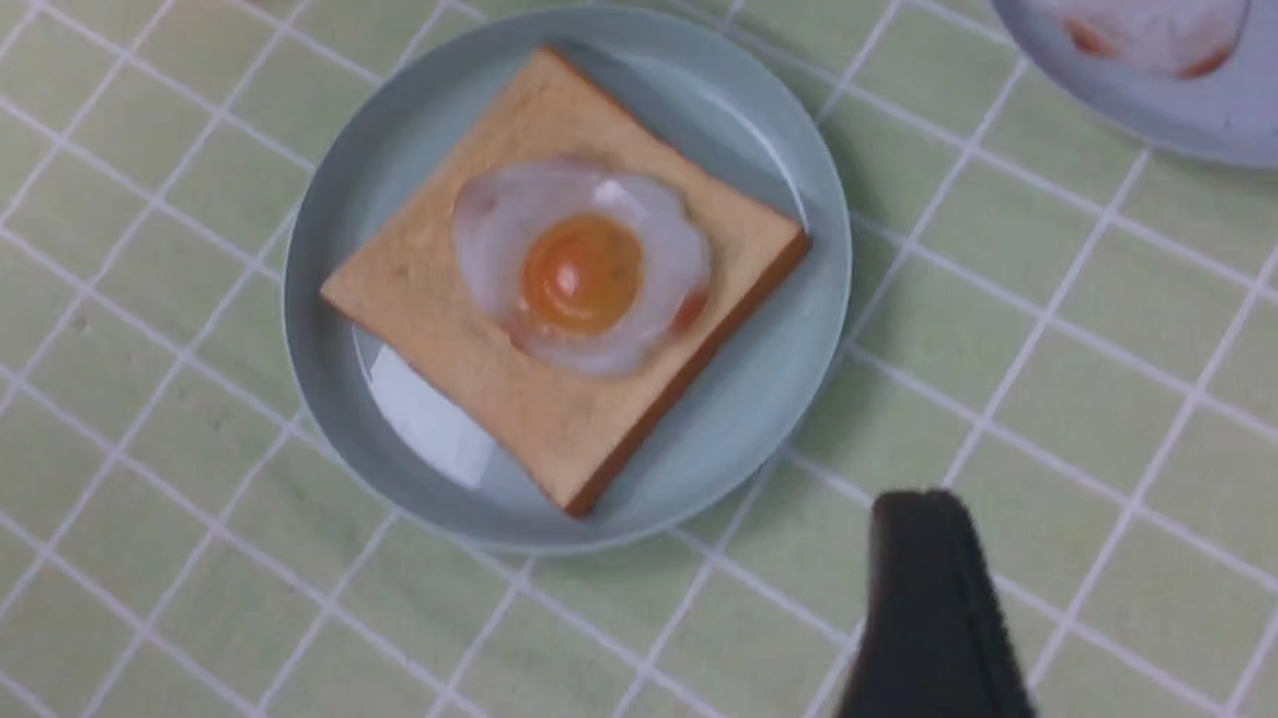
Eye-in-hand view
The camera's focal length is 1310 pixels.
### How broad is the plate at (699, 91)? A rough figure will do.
Somewhere near 186 mm.

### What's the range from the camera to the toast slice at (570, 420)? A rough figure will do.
It's roughly 405 mm from the lens.

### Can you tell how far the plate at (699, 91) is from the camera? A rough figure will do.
I'd estimate 448 mm.

